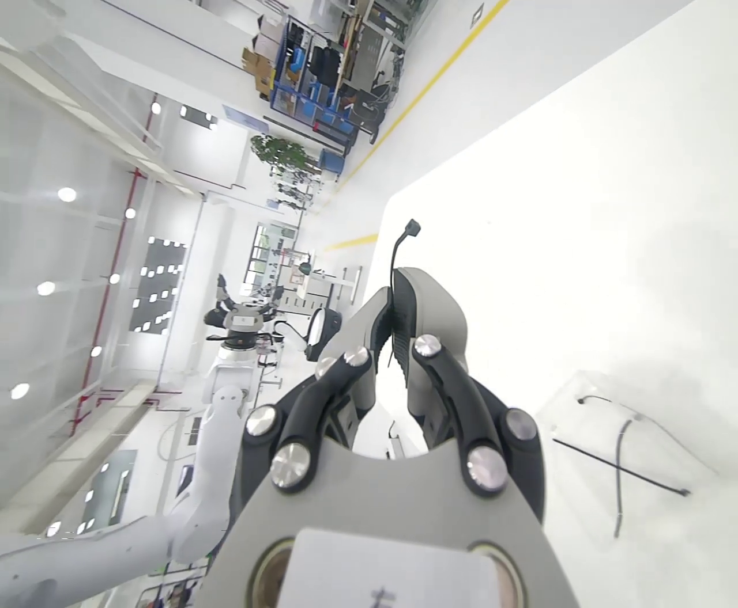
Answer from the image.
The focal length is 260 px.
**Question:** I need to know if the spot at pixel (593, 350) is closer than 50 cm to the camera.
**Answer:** Yep

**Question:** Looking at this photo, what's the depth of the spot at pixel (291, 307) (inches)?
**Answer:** 149.2 in

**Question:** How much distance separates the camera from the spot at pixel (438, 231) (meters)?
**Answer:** 0.554 m

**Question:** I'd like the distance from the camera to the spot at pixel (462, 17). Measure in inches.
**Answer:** 85.3 in

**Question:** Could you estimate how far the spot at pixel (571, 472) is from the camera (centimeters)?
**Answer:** 25.2 cm

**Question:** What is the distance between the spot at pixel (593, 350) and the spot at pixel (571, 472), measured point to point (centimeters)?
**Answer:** 12.1 cm

